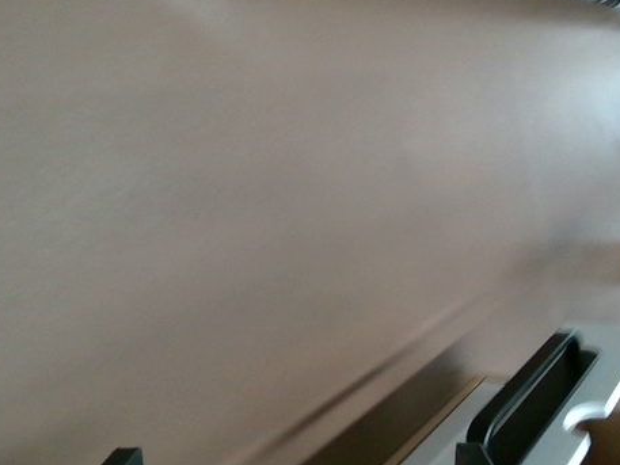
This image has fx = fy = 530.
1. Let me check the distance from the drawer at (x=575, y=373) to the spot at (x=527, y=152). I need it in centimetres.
37.7 cm.
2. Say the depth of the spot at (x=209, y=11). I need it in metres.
0.374 m.
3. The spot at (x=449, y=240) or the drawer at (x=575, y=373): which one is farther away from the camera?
The spot at (x=449, y=240).
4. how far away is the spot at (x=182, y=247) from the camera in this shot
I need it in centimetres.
35.0 cm.
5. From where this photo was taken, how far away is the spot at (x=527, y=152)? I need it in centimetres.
70.4 cm.
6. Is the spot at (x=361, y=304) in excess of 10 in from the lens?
Yes.
